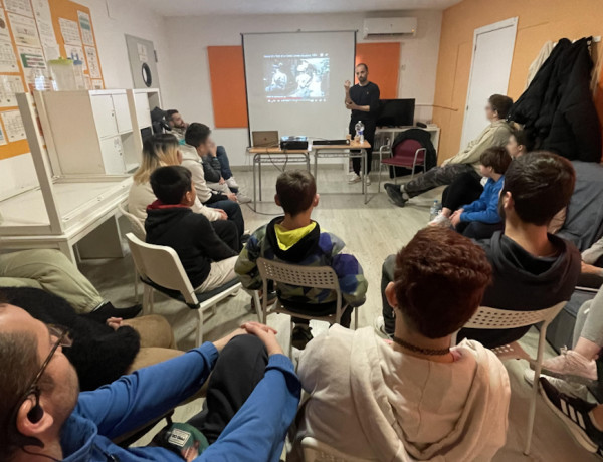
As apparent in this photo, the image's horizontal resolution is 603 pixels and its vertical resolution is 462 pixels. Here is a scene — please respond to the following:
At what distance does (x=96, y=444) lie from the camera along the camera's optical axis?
0.74m

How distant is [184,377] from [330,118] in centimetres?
592

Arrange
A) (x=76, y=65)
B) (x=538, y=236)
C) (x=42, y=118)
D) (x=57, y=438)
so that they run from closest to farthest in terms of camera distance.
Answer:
(x=57, y=438) < (x=538, y=236) < (x=42, y=118) < (x=76, y=65)

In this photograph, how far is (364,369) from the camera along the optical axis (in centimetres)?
74

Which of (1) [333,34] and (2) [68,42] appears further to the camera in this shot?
(1) [333,34]

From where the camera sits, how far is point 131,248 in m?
1.80

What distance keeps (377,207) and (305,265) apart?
315cm

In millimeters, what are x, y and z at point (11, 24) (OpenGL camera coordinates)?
(-2097, 1493, -2588)

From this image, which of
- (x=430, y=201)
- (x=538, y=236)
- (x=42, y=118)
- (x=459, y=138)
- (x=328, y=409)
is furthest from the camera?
(x=459, y=138)

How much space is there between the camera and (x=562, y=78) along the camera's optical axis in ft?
9.64

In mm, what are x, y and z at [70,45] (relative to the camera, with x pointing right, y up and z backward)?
(-2154, 1731, -3342)

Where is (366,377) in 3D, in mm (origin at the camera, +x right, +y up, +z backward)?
(132, -298, -729)

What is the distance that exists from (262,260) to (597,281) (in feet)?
5.88

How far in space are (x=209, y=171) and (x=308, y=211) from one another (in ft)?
7.62

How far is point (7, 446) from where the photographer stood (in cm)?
52

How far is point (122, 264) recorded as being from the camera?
305 cm

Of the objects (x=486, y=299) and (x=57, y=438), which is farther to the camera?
(x=486, y=299)

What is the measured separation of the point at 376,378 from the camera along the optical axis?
73 cm

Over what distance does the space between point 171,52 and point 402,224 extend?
491 centimetres

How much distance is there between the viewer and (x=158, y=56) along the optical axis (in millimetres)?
5551

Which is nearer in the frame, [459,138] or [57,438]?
[57,438]

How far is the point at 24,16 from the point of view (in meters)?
2.73

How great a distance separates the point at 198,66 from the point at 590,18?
17.5 ft
